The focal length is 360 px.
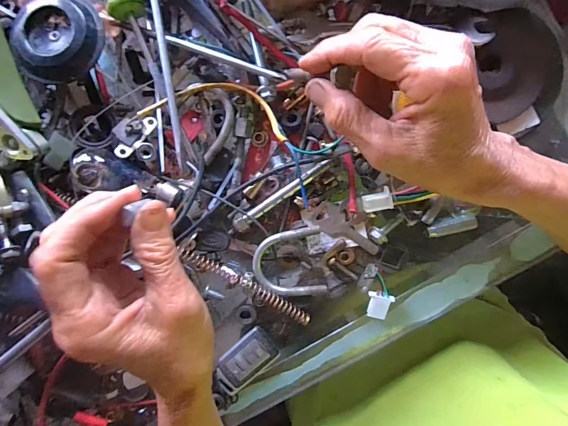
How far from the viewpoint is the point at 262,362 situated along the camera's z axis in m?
0.30

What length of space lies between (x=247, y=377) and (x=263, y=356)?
24mm

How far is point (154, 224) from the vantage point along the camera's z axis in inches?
7.42

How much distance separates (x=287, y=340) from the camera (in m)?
0.31

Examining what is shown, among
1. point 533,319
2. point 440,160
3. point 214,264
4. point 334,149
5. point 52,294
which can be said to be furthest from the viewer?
point 533,319

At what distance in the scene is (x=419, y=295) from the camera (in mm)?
299

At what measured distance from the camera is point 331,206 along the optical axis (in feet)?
0.95

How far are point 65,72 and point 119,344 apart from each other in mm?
205

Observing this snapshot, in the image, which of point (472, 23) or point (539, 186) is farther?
point (472, 23)

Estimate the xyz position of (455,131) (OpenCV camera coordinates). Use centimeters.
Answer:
(8.8, -4.2, 18.4)

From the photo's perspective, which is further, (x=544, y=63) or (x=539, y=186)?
(x=544, y=63)

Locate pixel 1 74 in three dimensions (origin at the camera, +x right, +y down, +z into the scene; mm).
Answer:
(-202, -99, 256)

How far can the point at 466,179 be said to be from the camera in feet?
0.67

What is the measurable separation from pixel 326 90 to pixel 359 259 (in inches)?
5.83

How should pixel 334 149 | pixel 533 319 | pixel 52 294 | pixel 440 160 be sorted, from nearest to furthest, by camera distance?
pixel 52 294, pixel 440 160, pixel 334 149, pixel 533 319

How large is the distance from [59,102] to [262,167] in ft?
0.56

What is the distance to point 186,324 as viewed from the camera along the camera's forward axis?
192 mm

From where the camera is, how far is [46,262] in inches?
6.50

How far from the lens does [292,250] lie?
0.987 feet

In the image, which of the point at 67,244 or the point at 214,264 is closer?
the point at 67,244

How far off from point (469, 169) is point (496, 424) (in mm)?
168

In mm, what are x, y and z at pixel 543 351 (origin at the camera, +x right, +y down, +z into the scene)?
(225, 120, 310)

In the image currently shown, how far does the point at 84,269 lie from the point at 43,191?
0.500 feet
